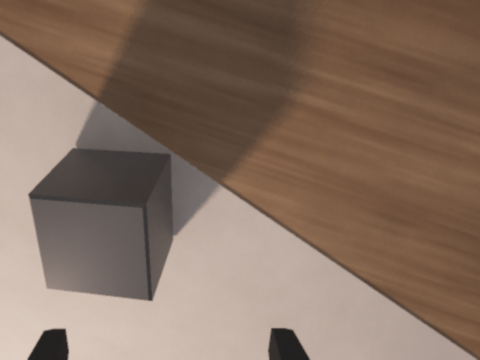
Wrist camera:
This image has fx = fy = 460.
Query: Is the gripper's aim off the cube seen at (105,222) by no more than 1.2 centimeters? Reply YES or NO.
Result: NO.
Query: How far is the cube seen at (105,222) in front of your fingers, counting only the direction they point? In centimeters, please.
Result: 6.0 centimeters in the pointing direction.
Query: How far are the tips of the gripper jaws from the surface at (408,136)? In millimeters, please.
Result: Looks like 129 millimeters.
